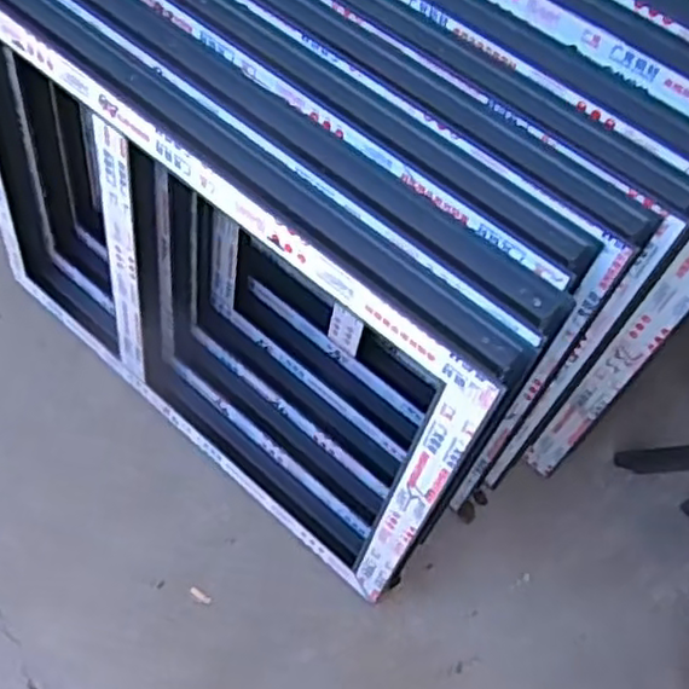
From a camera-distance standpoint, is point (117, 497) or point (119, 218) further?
point (117, 497)

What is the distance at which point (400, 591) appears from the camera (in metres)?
1.425

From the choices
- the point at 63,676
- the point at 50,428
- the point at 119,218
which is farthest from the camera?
the point at 50,428

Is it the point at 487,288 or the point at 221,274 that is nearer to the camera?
the point at 487,288

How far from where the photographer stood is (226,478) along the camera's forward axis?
4.848ft

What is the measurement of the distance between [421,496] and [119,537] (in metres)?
0.681

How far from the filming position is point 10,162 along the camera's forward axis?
4.543 ft

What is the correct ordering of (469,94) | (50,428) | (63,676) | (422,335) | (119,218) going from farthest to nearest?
(50,428) > (63,676) > (119,218) > (469,94) > (422,335)

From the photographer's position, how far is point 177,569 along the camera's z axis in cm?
144.9

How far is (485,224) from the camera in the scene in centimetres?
88.4

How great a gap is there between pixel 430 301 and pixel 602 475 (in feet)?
2.599

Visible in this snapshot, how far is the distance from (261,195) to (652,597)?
979mm

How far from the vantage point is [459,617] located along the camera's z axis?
4.622ft

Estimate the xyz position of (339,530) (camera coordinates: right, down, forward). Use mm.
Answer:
(-10, 321, 1419)

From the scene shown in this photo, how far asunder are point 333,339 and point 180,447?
345 millimetres

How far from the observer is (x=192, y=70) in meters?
0.992

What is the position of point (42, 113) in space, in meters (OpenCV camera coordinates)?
(-0.520, -0.399, 1.357)

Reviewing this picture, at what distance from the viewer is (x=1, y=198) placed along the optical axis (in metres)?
1.426

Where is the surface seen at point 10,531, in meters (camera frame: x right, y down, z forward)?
(-0.611, 0.340, 1.477)

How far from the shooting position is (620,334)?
3.700 feet

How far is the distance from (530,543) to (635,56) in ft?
2.800

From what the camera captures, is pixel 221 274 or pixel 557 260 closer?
pixel 557 260

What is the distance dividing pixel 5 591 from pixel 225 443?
46.0 centimetres
